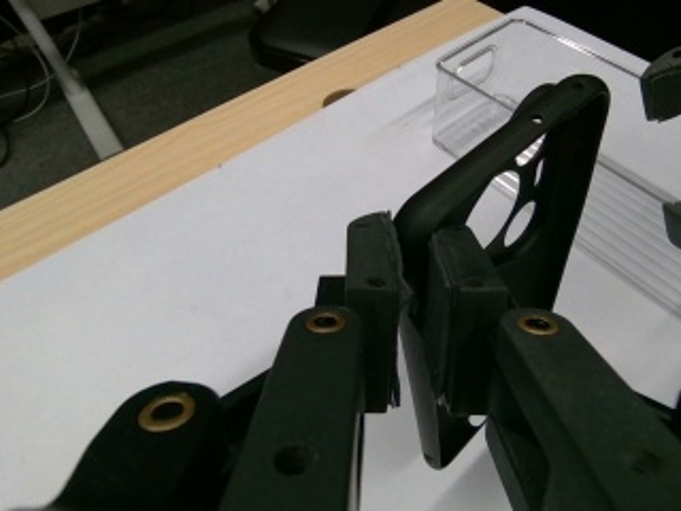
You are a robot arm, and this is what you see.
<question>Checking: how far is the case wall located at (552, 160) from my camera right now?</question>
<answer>I'd say 12.7 cm.</answer>
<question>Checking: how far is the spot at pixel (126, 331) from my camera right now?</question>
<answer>I'd say 31.5 cm.</answer>
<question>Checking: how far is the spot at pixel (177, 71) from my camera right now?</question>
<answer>I'd say 161.2 cm.</answer>
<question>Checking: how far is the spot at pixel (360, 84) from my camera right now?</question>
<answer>I'd say 48.3 cm.</answer>
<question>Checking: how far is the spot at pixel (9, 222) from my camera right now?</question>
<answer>I'd say 40.9 cm.</answer>
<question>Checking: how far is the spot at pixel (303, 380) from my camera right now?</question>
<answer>I'd say 6.1 cm.</answer>
